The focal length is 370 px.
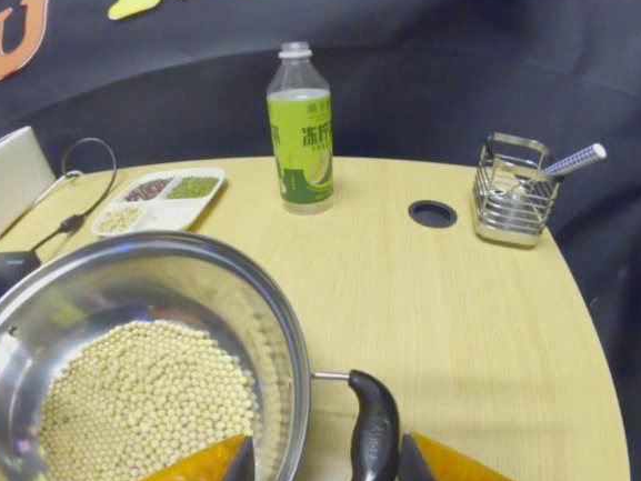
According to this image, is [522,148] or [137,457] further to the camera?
[522,148]

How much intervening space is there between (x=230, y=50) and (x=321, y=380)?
0.612 meters

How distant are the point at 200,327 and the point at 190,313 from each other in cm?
1.4

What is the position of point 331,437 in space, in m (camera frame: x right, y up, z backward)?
(0.007, -0.138, -0.192)

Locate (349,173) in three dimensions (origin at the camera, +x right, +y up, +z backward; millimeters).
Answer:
(40, 108, -497)

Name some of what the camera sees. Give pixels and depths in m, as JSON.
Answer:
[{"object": "black side handle", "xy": [374, 441], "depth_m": 0.130}, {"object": "pale wooden bench", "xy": [491, 341], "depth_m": 0.246}]

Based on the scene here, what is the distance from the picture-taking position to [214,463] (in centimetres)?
10.0

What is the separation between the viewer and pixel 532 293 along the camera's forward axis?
0.940 feet

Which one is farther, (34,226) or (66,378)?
(34,226)

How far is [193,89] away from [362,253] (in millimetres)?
505

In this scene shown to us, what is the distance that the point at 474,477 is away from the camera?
85 mm

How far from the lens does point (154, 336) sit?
259 mm

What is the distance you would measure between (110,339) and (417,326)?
0.838ft

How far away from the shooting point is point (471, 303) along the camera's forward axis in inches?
11.12

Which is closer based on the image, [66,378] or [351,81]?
[66,378]

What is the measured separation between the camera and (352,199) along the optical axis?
0.437 meters

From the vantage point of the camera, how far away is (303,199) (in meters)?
0.399

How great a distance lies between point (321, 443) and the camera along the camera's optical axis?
188 mm
